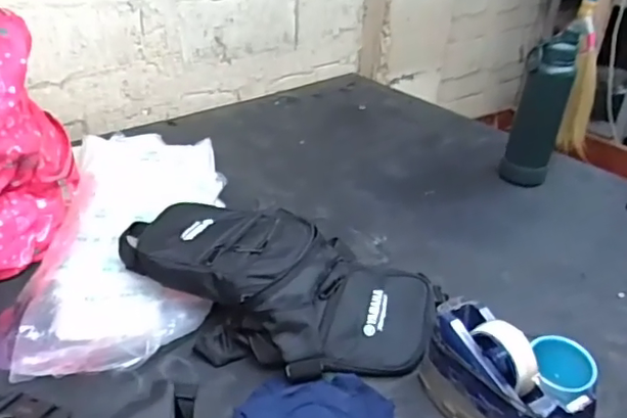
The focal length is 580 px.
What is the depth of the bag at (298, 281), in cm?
75.2
